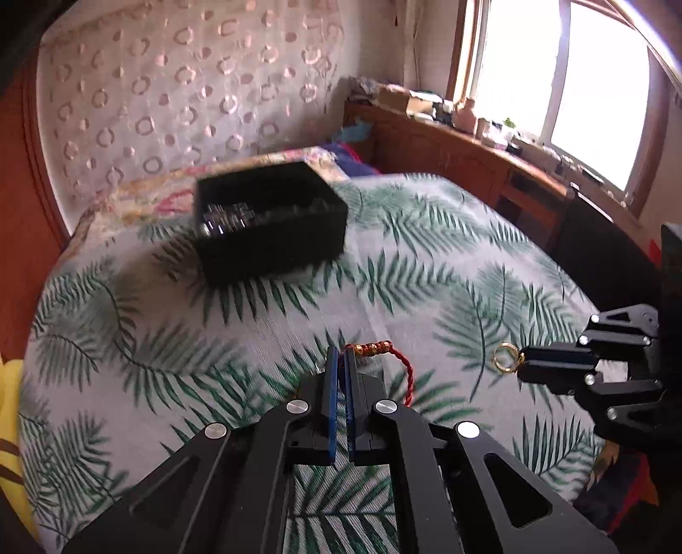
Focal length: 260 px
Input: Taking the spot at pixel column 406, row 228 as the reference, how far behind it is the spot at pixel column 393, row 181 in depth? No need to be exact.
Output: 0.1 m
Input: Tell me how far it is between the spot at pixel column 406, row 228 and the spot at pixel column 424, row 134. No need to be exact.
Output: 1.4 m
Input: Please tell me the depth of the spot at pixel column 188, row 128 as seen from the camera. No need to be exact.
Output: 1.4 m
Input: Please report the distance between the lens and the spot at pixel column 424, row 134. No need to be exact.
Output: 1.3 m
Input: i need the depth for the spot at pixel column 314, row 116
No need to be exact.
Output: 1.8 m
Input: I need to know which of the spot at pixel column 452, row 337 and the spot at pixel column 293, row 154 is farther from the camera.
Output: the spot at pixel column 293, row 154
